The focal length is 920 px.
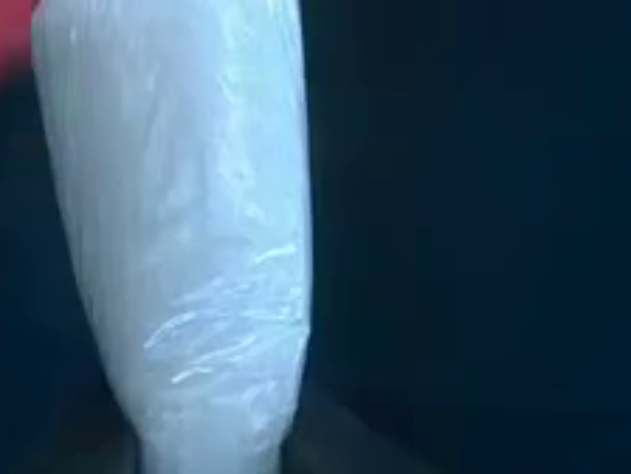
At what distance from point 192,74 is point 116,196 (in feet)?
0.05

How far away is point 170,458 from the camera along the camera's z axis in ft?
0.28

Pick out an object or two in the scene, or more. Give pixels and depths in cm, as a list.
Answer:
- small white stick (167, 294): 8.8 cm

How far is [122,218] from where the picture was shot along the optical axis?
8.9 cm

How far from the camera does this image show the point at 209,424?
8.7 cm

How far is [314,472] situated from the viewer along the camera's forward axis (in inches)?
3.12

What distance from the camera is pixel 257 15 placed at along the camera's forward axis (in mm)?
93

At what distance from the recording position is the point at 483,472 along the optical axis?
12.54 inches

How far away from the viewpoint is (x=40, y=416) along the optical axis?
0.31 metres

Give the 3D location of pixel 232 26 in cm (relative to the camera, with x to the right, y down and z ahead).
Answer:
(-0.9, -2.1, 9.1)

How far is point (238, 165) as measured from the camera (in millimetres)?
91

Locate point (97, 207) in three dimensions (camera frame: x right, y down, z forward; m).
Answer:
(-0.022, -0.003, 0.090)
